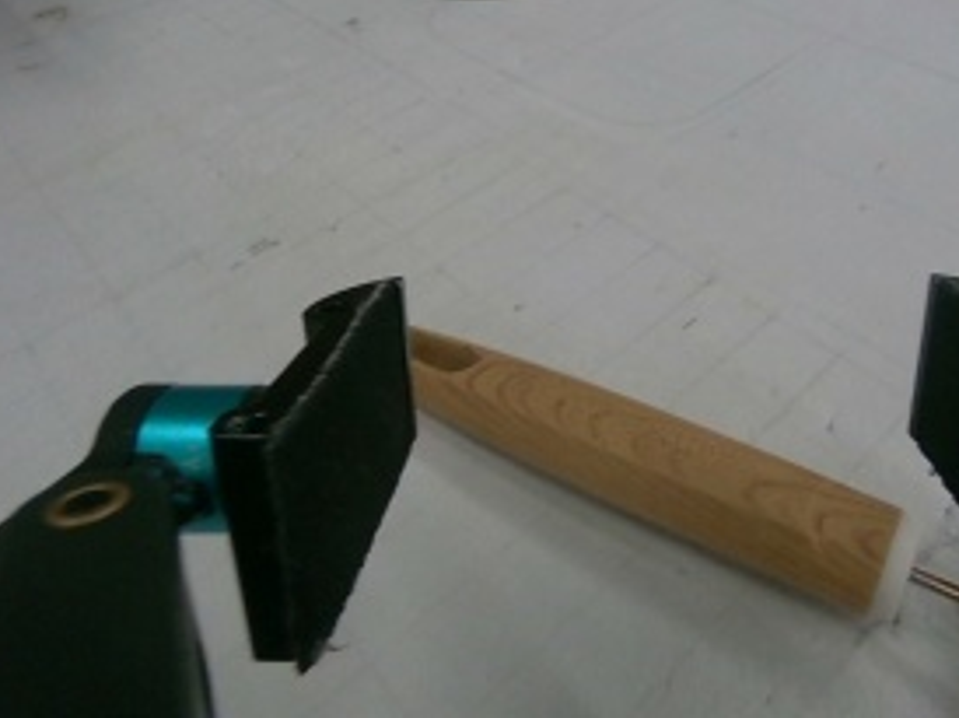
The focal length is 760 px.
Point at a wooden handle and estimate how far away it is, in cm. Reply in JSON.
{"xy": [782, 520], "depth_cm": 12.8}
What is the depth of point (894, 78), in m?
0.259
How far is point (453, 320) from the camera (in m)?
0.194
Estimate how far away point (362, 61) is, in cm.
29.8
